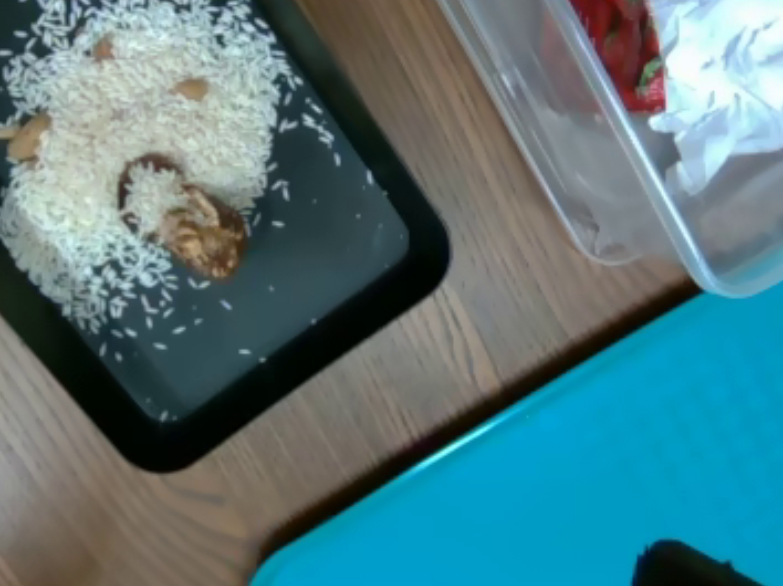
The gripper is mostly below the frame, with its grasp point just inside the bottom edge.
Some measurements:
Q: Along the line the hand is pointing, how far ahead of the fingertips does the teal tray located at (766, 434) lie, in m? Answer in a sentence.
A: Depth-wise, along the approach, the teal tray located at (766, 434) lies in front of the fingers by 0.264 m.
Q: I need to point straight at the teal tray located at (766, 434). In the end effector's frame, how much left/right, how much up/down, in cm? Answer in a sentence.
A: It's 26.8 cm to the right and 16.8 cm down in the gripper's frame.
